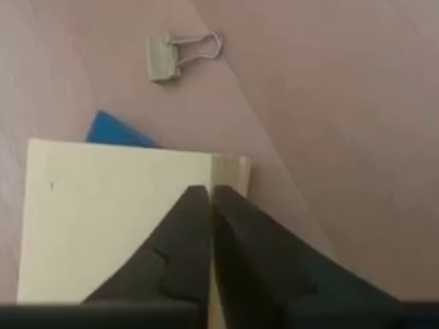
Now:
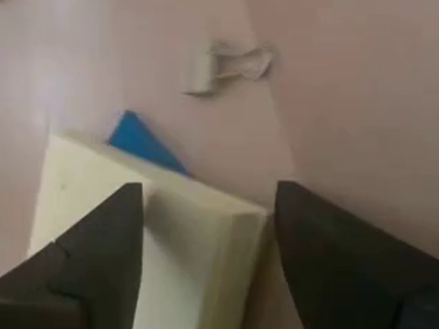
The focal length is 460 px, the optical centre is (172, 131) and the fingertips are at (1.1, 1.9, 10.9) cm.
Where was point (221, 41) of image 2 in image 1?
[177, 32]
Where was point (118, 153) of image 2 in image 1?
[100, 145]
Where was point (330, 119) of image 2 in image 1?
[281, 77]
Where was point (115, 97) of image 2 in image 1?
[84, 102]
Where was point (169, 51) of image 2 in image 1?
[131, 51]
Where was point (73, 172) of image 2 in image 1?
[61, 169]
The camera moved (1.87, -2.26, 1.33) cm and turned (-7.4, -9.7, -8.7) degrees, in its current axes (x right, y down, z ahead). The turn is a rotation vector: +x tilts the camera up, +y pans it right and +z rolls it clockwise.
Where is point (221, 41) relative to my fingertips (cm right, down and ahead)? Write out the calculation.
Same point in image 1: (177, 32)
Lens distortion: small
Corrected for the turn = (177, 32) rotated by (7.4, 9.7, 8.7) degrees = (278, -27)
Disparity in y = -27 − 41 = -68 px
Pixels from centre = -27 − 131 = -158 px
Depth = (focal length × move down − pixels from centre × move ahead) ÷ disparity = (460 × (-2.26) − (-158) × 1.33) ÷ (-68) = (-1039.6 − (-210.14)) ÷ (-68) = -829.46 ÷ (-68) = 12.2 cm
Right of the camera = (x − centre x) × depth ÷ focal length = (221 − 172) × 12.2 ÷ 460 = 1.3 cm
Down from the camera = (y − centre y) × depth ÷ focal length = (41 − 131) × 12.2 ÷ 460 = -2.4 cm
Offset = (right, down, depth) − fingertips = (1.3, -2.4, 12.2) − (1.1, 1.9, 10.9) = (0.2, -4.3, 1.3) cm
Between the fingers? no
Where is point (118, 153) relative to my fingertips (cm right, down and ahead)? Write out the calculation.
Same point in image 1: (100, 145)
Lens distortion: small
Corrected for the turn = (100, 145) rotated by (7.4, 9.7, 8.7) degrees = (181, 81)
Disparity in y = 81 − 153 = -72 px
Pixels from centre = 81 − 131 = -50 px
Depth = (focal length × move down − pixels from centre × move ahead) ÷ disparity = (460 × (-2.26) − (-50) × 1.33) ÷ (-72) = (-1039.6 − (-66.5)) ÷ (-72) = -973.1 ÷ (-72) = 13.5 cm
Right of the camera = (x − centre x) × depth ÷ focal length = (118 − 172) × 13.5 ÷ 460 = -1.6 cm
Down from the camera = (y − centre y) × depth ÷ focal length = (153 − 131) × 13.5 ÷ 460 = 0.6 cm
Offset = (right, down, depth) − fingertips = (-1.6, 0.6, 13.5) − (1.1, 1.9, 10.9) = (-2.7, -1.3, 2.6) cm
Between the fingers? no
